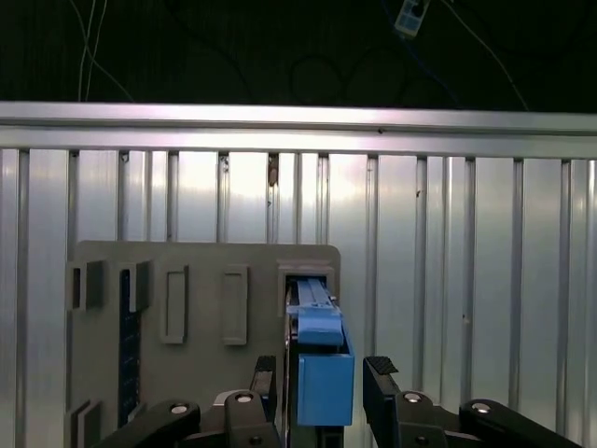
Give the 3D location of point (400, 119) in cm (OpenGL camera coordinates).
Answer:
(8.3, 8.8, -29.5)

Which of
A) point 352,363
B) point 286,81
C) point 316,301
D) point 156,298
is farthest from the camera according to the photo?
point 286,81

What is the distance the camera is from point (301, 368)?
0.443 feet

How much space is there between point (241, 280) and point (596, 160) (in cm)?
30.4

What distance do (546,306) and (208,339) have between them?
0.896 feet

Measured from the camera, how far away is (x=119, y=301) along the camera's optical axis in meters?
0.258

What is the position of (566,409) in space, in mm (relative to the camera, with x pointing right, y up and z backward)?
(220, -147, -299)

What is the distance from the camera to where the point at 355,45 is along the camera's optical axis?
3.664 ft

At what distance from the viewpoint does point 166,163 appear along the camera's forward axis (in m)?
0.295

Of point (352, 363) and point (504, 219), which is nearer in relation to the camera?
point (352, 363)

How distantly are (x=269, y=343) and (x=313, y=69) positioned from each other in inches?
39.89

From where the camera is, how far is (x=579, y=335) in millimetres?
299

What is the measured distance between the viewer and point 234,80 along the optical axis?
43.99 inches

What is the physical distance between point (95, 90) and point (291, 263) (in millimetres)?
1137

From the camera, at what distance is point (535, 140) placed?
0.975 ft

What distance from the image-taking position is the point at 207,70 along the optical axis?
1.118 m

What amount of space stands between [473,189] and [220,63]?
1016 millimetres

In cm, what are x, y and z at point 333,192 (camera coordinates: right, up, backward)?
(2.9, 2.9, -29.6)

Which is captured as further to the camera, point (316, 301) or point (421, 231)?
point (421, 231)

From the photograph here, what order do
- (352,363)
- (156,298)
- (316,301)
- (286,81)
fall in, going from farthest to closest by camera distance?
(286,81) → (156,298) → (316,301) → (352,363)

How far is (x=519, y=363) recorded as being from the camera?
299mm

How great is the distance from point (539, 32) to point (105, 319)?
1412mm
